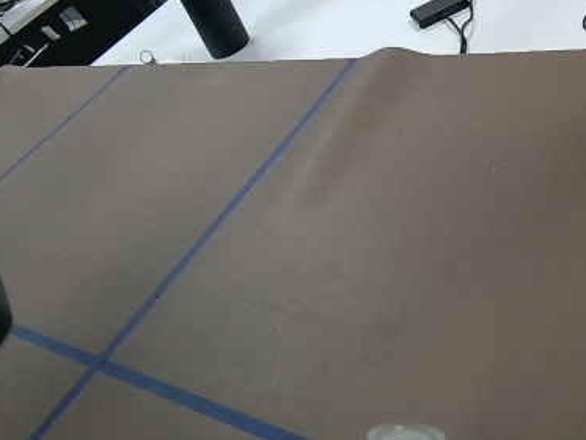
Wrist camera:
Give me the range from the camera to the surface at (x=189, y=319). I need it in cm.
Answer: 56.1 centimetres
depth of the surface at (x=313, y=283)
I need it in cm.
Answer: 53.0 centimetres
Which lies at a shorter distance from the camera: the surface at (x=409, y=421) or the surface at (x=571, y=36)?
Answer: The surface at (x=409, y=421)
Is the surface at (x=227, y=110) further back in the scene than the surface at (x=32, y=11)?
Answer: No
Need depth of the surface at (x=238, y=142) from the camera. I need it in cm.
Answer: 73.3 centimetres
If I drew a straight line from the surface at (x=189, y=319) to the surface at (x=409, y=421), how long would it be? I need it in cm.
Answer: 21.2 centimetres
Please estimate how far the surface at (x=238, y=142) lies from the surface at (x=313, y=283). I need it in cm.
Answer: 24.8 centimetres
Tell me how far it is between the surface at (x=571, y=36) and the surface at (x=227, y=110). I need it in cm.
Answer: 40.5 centimetres
